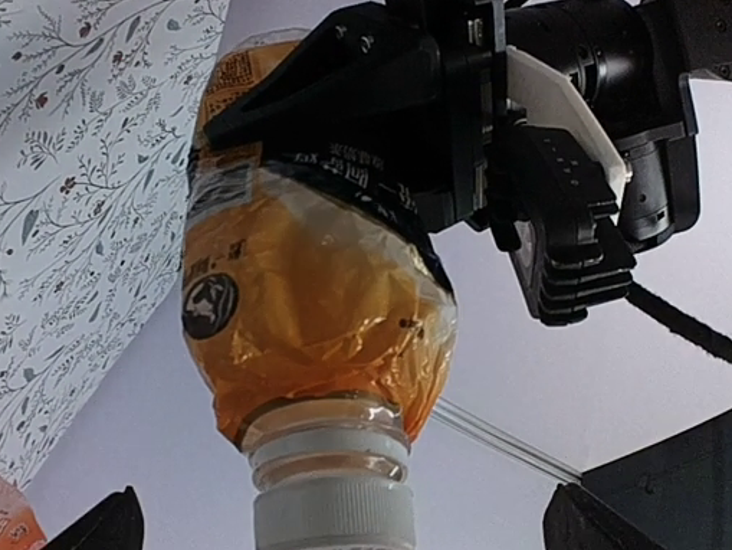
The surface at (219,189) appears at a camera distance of 11 centimeters.
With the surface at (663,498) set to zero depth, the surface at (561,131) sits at -203 centimeters.
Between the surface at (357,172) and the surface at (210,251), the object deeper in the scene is the surface at (357,172).
